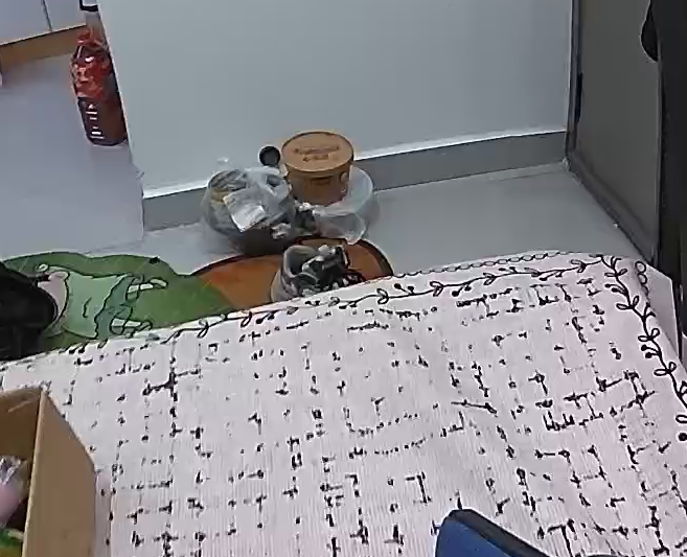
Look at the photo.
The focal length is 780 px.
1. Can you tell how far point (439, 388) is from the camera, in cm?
51.5 centimetres
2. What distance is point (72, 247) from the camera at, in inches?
61.0 inches
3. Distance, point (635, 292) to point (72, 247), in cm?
126.7 centimetres
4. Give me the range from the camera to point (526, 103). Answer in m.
1.608 metres
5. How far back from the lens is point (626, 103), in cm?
139.4 centimetres
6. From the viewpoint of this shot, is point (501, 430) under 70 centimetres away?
yes
